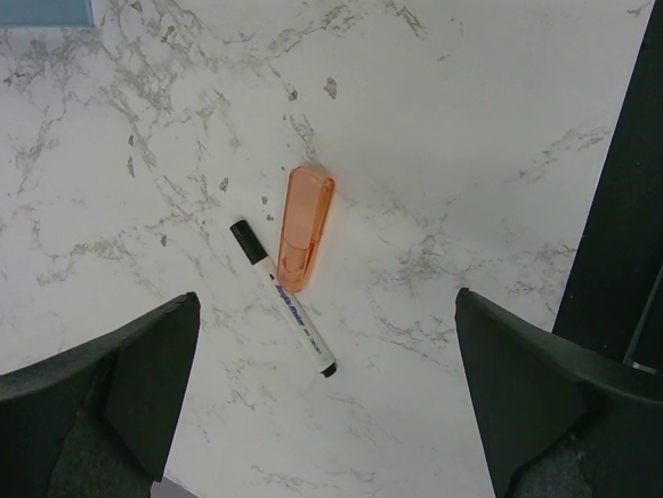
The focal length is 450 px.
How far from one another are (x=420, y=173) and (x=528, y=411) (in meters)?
0.163

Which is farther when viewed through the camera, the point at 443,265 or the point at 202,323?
the point at 202,323

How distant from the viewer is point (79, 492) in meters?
0.080

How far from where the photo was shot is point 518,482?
0.100 meters

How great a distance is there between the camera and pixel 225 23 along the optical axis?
262 millimetres

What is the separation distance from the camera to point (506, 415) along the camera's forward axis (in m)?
0.107

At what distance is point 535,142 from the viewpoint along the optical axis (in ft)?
0.682

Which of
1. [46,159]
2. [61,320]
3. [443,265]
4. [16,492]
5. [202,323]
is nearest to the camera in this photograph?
[16,492]

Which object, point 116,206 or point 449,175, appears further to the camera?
point 116,206

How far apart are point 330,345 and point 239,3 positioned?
0.221m

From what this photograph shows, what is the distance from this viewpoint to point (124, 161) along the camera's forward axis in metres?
0.343

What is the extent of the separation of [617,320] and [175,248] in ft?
0.975

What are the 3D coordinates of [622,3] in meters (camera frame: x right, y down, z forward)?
(0.116, -0.098, 0.176)

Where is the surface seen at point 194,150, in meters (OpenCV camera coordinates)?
(-0.094, -0.068, 0.306)

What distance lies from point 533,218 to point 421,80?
88mm

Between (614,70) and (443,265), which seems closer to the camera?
(614,70)

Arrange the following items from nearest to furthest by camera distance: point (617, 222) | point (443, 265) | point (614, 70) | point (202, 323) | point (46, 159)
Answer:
point (614, 70), point (617, 222), point (443, 265), point (202, 323), point (46, 159)

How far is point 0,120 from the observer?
0.403 meters

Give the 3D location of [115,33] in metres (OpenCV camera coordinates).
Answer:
(-0.149, -0.148, 0.303)

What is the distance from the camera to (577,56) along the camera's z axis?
0.189m

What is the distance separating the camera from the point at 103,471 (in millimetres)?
88

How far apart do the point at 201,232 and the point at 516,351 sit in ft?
0.889

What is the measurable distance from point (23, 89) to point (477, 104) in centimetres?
37.2
